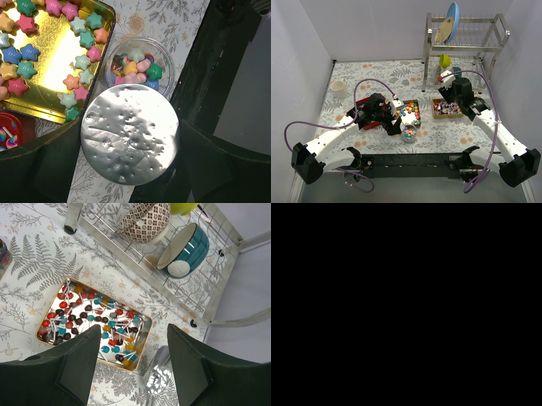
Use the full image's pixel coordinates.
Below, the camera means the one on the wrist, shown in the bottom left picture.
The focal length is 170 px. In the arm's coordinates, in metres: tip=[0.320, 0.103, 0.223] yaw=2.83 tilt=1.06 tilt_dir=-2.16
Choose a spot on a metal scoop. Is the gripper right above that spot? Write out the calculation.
Metal scoop: at (158, 376)
Where the gripper would land: (89, 326)
Gap right in the image ≈ 0.168 m
Gap up in the image ≈ -0.119 m
Image right, in the arm's axes = (cos(yaw), sin(yaw)) = (cos(2.83), sin(2.83)) = (-0.952, 0.307)
Image up, in the arm's axes = (-sin(yaw), cos(yaw)) = (-0.307, -0.952)
Move = gap right · image right + gap up · image up = 0.168 · (-0.952, 0.307) + (-0.119) · (-0.307, -0.952) = (-0.123, 0.165) m
Target = tip + move = (0.320, 0.103) + (-0.123, 0.165) = (0.197, 0.268) m
Length of the move = √((-0.123)² + 0.165²) = 0.206 m
Lined up (within 0.02 m)? 0.206 ≥ 0.02, so no
